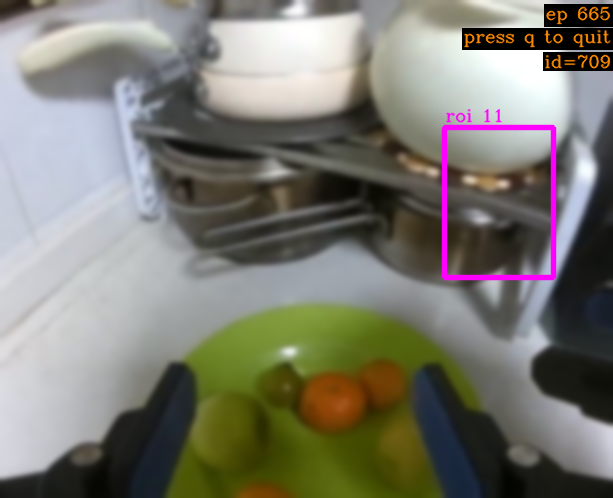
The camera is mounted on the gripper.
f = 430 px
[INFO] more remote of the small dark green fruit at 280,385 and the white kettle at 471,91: the small dark green fruit
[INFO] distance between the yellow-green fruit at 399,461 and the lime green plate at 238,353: 15 cm
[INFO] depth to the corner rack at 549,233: 26 cm
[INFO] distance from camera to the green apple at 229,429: 23 cm
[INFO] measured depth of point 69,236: 38 cm
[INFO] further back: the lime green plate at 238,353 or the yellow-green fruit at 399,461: the lime green plate
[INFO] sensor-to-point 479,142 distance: 26 cm
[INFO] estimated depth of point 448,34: 23 cm
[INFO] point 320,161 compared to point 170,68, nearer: point 320,161
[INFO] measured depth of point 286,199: 36 cm
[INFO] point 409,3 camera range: 25 cm
